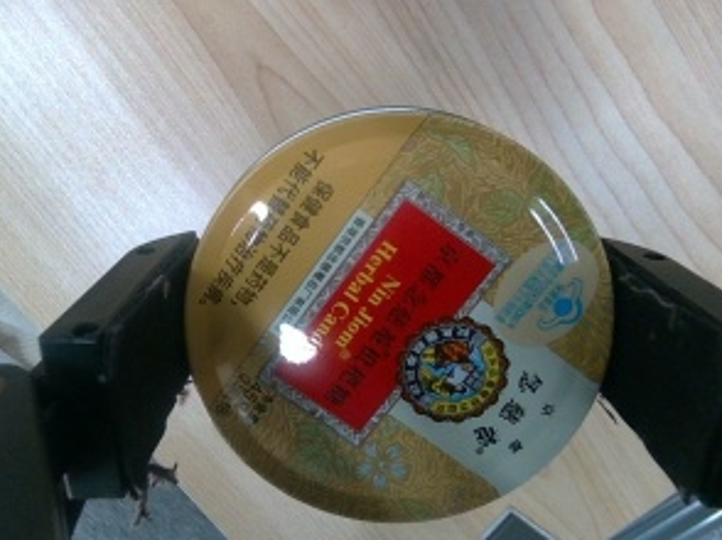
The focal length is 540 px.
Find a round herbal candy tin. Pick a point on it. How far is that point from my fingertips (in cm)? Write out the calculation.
Where the fingertips would meet: pixel (377, 276), depth: about 11.2 cm
Round herbal candy tin: pixel (399, 288), depth: about 8.1 cm
Ahead = object depth - fingertip depth = 8.1 - 11.2 = -3.1 cm
Right of the fingertips: about 0.1 cm
Down from the fingertips: about 0.0 cm
Straight-line distance = sqrt(ahead^2 + right^2 + down^2) = sqrt((-3.1)^2 + 0.1^2 + 0.0^2) = 3.1 cm
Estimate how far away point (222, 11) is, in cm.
18.7
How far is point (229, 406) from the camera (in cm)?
8.5
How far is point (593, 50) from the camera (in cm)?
19.6
